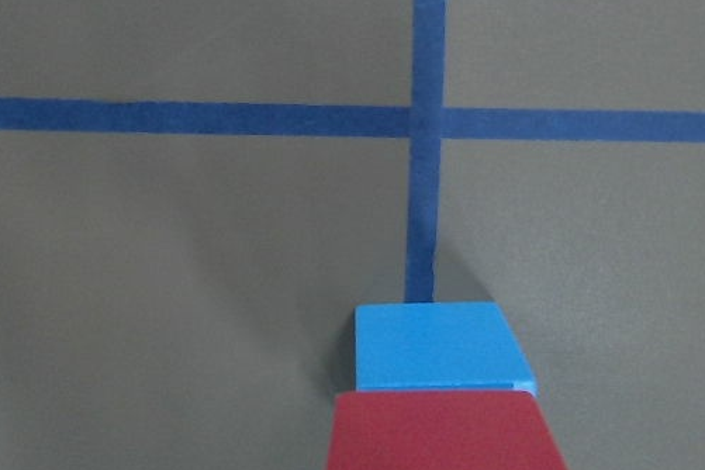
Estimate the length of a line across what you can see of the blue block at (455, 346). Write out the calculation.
Real span ≈ 4.8 cm
Opposite edges: (355, 344), (520, 348)
Apparent span = √((520 − 355)² + (348 − 344)²) = 165 px
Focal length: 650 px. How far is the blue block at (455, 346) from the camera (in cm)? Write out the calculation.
Depth = focal length × real span / apparent span = 650 × 4.8 / 165 = 18.9 cm
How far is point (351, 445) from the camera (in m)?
0.150
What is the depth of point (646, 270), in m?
0.223
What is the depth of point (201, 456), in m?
0.229
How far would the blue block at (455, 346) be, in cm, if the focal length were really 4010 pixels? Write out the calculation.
Depth = focal length × real span / apparent span = 4010 × 4.8 / 165 = 116.7 cm
